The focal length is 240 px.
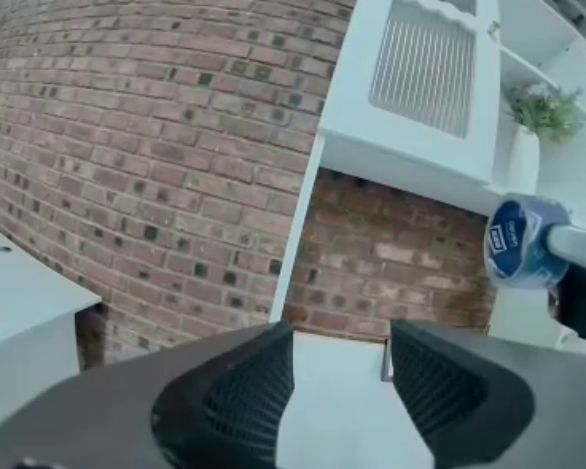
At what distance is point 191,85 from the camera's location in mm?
644

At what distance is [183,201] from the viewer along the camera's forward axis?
0.682 meters

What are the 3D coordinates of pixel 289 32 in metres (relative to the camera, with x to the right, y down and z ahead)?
(-0.040, -0.630, 0.611)

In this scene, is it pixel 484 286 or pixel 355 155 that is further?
pixel 484 286

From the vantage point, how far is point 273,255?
68.8 centimetres

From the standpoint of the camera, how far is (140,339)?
2.433 feet

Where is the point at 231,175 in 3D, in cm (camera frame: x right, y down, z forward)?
(-17.4, -16.1, 66.8)

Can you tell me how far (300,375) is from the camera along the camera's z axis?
61.2 cm

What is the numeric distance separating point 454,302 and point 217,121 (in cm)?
93.8

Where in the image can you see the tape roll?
(523, 242)

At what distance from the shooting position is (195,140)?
0.662 m

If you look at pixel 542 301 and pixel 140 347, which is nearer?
pixel 542 301

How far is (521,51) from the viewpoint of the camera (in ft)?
1.490

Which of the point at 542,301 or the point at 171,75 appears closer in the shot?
the point at 542,301

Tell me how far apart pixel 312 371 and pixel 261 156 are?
0.598m

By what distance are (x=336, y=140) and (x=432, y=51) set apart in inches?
9.81

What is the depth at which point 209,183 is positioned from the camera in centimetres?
67.4

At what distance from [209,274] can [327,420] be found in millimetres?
526
